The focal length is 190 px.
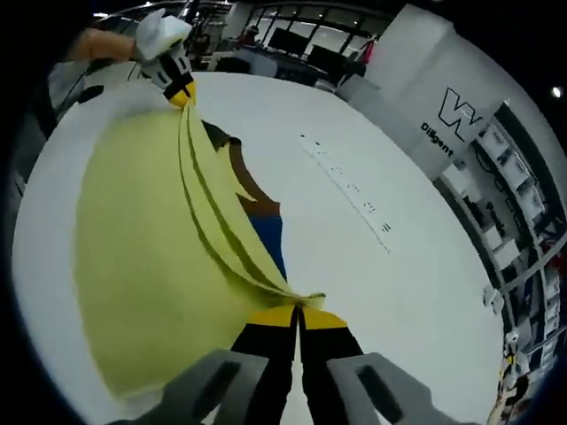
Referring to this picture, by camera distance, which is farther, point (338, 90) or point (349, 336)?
point (338, 90)

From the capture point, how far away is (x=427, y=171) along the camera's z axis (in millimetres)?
1809

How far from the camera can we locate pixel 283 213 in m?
0.205

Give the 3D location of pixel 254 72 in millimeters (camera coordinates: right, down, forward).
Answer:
(-467, -1781, 1661)

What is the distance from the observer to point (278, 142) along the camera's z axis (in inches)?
11.39

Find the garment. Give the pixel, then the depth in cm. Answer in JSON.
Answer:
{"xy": [262, 217], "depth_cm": 18.7}

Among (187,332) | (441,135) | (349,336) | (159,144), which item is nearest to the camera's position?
(349,336)

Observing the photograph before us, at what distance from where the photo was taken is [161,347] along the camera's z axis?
0.086 m

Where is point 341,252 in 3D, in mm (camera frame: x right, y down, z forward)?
(54, 35, 205)

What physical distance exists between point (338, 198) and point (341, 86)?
2241mm

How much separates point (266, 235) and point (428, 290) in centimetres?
26.7

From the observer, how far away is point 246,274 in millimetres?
144

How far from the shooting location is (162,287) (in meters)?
0.111

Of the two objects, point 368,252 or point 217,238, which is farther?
point 368,252

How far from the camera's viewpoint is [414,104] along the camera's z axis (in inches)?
62.71

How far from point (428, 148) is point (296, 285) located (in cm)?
245.4

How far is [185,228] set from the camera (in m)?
0.146

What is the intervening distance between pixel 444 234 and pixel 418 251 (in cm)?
21.3
